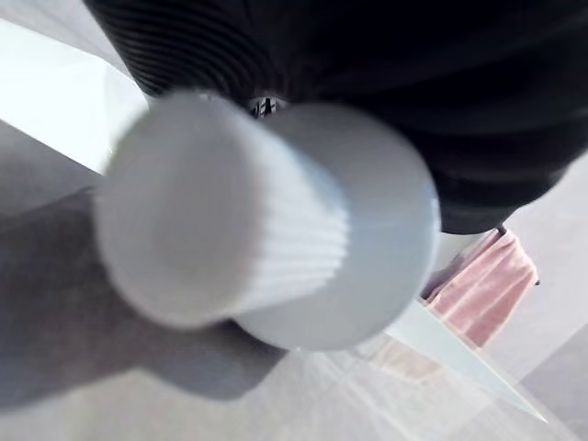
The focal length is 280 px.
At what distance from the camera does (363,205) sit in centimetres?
4.3

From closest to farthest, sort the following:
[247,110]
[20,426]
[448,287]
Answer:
1. [20,426]
2. [247,110]
3. [448,287]

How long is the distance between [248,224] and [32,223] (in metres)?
0.040

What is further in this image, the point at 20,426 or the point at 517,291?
the point at 517,291

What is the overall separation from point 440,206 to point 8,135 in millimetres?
101

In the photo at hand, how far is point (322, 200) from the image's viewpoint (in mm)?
35

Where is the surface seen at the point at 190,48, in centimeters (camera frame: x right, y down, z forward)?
(-2.1, -3.4, 5.3)

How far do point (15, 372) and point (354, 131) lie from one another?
5.2 cm

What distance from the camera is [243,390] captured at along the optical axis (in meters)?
0.039

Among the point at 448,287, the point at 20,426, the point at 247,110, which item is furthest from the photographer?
the point at 448,287

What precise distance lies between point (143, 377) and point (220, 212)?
22 millimetres

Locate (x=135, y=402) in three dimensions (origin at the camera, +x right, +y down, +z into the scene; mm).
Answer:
(-19, 20, 31)

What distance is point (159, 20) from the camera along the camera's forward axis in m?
0.048

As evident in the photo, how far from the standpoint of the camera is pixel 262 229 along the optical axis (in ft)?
0.093

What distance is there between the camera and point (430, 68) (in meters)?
0.042

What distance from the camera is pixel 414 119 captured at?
1.88 inches

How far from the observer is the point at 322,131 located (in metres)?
0.046

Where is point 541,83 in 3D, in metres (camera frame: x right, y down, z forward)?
(0.034, -0.020, 0.038)

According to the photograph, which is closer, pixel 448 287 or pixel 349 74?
pixel 349 74

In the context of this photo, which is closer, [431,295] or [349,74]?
[349,74]

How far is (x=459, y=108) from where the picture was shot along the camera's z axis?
4.4cm
